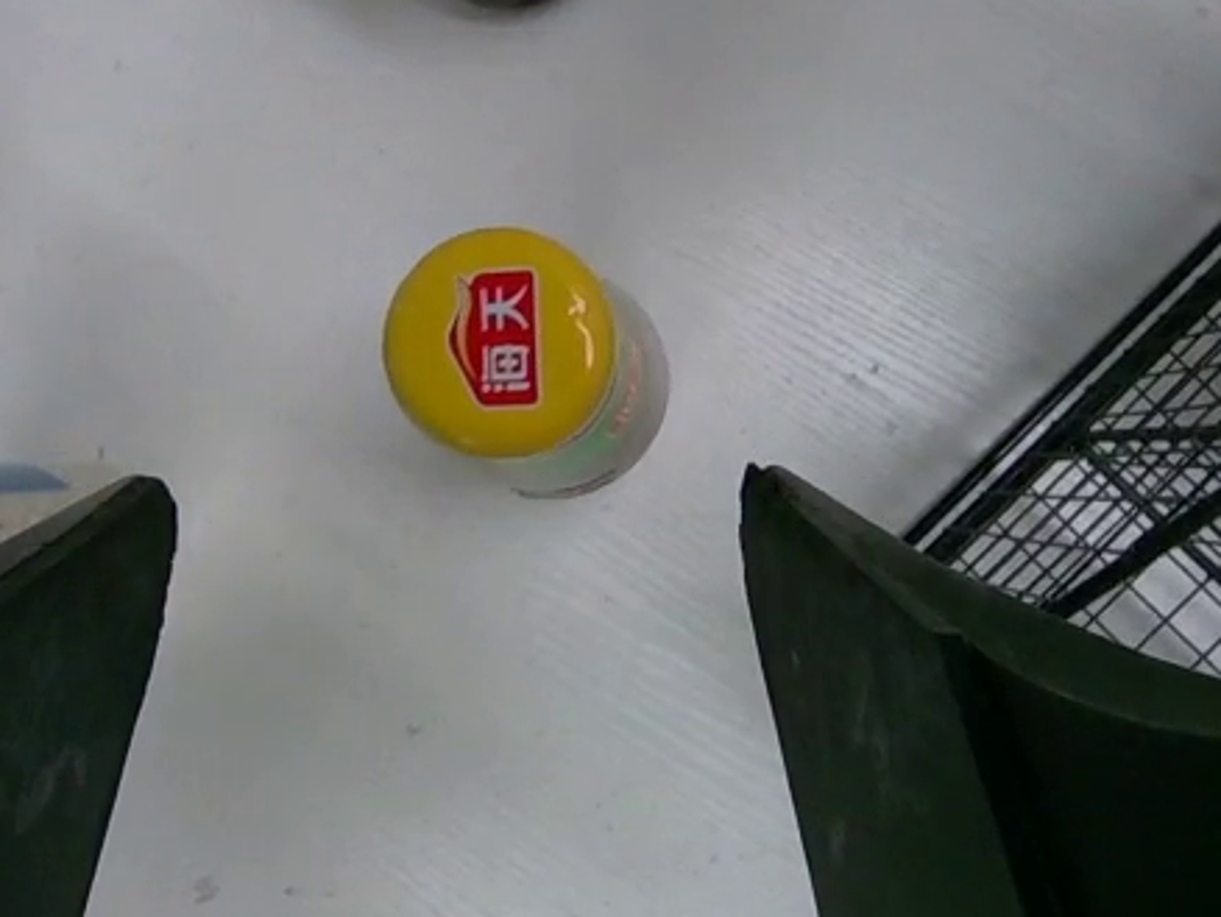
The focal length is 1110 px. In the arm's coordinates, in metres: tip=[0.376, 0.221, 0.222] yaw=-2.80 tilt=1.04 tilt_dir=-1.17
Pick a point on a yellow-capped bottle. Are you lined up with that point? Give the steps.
Yellow-capped bottle: at (522, 358)
Going straight down, the gripper lands at: (554, 516)
Gap right in the image: about 0.010 m, after correcting for the viewing angle (in raw pixels, the point is left of the landing spot)
Gap up in the image: about 0.019 m
Image right, in the arm's axes = (cos(yaw), sin(yaw)) = (cos(-2.80), sin(-2.80)) = (-0.942, -0.335)
Image up, in the arm's axes = (-sin(yaw), cos(yaw)) = (0.335, -0.942)
Move = gap right * image right + gap up * image up = 0.010 * (-0.942, -0.335) + 0.019 * (0.335, -0.942) = (-0.003, -0.021) m
Target = tip + move = (0.376, 0.221) + (-0.003, -0.021) = (0.373, 0.200) m
Length of the move = sqrt((-0.003)^2 + (-0.021)^2) = 0.021 m
Lined up (within 0.02 m)? 0.021 >= 0.02, so no
